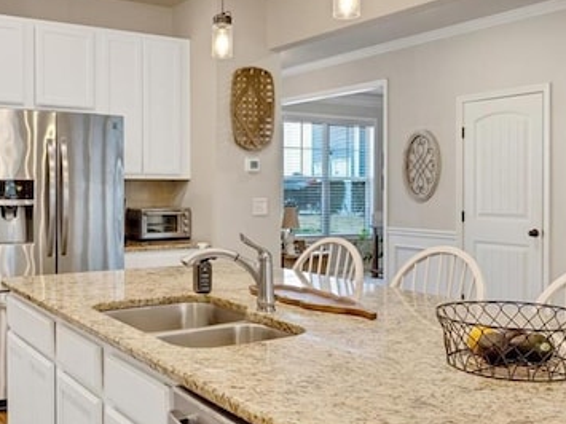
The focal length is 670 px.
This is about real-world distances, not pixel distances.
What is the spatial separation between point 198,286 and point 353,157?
7.60 metres

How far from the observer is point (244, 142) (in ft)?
15.7

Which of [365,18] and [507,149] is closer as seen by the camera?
[365,18]

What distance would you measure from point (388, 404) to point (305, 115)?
8116 millimetres

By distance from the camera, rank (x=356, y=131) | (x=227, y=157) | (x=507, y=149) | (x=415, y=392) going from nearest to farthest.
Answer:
(x=415, y=392) → (x=227, y=157) → (x=507, y=149) → (x=356, y=131)

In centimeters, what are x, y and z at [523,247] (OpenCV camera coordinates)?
(188, 28, 550)

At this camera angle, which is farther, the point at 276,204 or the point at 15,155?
the point at 276,204

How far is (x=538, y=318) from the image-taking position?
204cm

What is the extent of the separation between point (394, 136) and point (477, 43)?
45.9 inches

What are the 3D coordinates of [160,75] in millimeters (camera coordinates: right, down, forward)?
(-878, -975, 4670)

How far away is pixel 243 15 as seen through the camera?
15.5ft

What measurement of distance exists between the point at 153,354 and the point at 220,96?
128 inches

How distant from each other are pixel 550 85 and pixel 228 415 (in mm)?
4709

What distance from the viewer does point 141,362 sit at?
1669 mm

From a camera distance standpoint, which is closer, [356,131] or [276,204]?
[276,204]

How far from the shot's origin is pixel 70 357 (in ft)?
6.90

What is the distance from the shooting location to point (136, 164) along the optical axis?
15.0 feet

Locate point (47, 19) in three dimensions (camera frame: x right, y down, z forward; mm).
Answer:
(-1683, -1373, 4568)

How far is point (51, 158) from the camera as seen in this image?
384 centimetres

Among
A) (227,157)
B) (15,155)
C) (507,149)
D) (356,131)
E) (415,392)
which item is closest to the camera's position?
(415,392)

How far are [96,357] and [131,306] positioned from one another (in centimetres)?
42

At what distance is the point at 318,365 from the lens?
5.10ft

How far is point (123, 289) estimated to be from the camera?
2.57 metres
